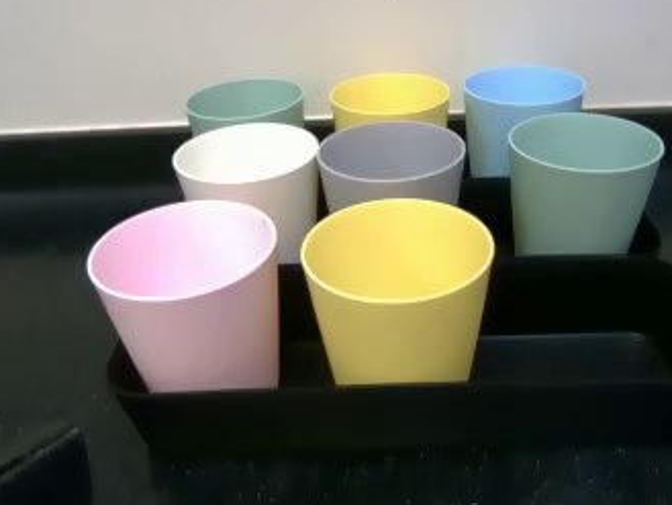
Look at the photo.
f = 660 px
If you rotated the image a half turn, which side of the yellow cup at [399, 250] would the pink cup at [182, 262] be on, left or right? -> right
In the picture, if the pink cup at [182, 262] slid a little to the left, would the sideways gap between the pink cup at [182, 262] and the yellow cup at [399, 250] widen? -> yes
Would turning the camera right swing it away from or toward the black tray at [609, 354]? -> toward
